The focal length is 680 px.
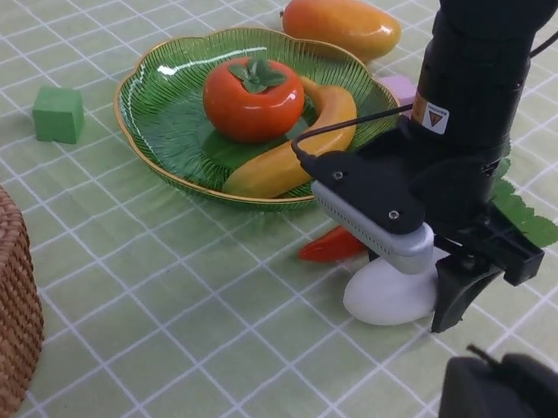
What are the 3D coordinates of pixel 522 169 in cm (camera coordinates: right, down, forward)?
(22.3, -3.6, 65.4)

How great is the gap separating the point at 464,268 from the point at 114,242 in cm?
26.0

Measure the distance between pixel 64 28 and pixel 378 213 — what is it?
523 millimetres

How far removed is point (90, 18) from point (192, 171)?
0.297 metres

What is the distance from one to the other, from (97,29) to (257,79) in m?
0.263

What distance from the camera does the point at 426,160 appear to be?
41.3cm

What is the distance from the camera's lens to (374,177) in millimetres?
396

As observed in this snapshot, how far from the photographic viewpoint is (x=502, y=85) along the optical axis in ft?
1.261

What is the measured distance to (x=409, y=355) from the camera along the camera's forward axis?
1.602 feet

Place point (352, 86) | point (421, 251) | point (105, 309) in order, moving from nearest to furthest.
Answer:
point (421, 251), point (105, 309), point (352, 86)

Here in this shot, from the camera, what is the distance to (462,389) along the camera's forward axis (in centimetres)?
10.6

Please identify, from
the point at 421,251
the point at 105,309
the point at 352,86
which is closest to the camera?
the point at 421,251

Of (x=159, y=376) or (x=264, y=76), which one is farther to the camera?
(x=264, y=76)

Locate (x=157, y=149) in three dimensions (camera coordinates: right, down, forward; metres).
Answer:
(-0.108, -0.053, 0.606)

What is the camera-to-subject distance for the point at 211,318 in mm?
487

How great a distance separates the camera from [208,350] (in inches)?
18.32

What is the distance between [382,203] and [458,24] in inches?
3.96

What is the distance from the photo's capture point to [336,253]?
20.61 inches

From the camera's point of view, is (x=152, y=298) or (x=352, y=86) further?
(x=352, y=86)

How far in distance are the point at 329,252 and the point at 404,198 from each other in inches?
5.81

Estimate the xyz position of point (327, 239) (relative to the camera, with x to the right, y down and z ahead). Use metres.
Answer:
(0.037, 0.023, 0.522)

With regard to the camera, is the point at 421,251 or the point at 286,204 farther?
the point at 286,204

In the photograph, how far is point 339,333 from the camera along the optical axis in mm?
495
